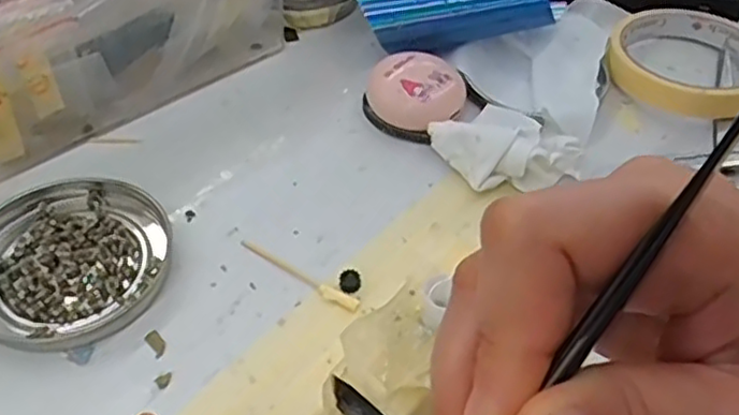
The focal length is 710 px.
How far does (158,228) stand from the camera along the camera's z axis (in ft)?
1.003

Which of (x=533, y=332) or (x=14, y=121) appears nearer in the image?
(x=533, y=332)

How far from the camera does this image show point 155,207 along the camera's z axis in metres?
0.310

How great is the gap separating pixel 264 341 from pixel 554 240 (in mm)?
176

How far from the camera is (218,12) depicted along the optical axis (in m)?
0.355

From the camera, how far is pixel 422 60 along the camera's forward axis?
0.359 m

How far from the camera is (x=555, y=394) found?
123 millimetres

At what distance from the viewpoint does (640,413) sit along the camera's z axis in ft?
0.416

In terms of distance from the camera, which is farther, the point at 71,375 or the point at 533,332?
the point at 71,375

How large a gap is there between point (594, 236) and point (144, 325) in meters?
0.204

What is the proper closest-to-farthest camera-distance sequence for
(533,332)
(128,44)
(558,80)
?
(533,332) → (128,44) → (558,80)

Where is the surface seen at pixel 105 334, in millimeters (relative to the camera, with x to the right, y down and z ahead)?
(-100, 48, 276)

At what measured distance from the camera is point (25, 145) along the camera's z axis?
0.325 m

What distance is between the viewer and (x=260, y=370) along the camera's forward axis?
268 millimetres

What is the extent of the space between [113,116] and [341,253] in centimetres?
13.6

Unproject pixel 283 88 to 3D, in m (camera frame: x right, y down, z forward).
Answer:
(-0.045, -0.063, 0.379)

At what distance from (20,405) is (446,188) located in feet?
0.624

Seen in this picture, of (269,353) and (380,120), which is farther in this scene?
(380,120)

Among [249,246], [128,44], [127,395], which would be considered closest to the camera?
[127,395]

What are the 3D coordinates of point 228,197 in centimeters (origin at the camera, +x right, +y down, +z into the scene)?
(-6.3, -0.4, 32.4)

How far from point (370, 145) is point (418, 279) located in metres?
0.109

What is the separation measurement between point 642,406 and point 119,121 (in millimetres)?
295

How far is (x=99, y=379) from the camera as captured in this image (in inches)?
10.42
